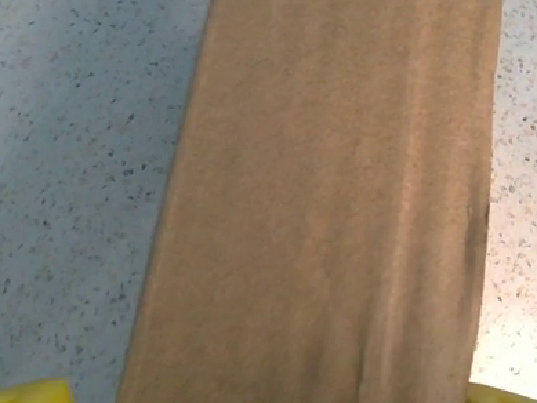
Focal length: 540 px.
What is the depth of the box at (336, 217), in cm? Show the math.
Actual span: about 5.2 cm
Edge pixels: (166, 195), (486, 237)
Span in pixels = sqrt((486 - 166)^2 + (237 - 195)^2) = 323 px
Distance = focal length * actual span / span in pixels = 540 * 5.2 / 323 = 8.7 cm
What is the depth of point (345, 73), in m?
0.091
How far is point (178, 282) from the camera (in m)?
0.084
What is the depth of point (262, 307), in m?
0.082
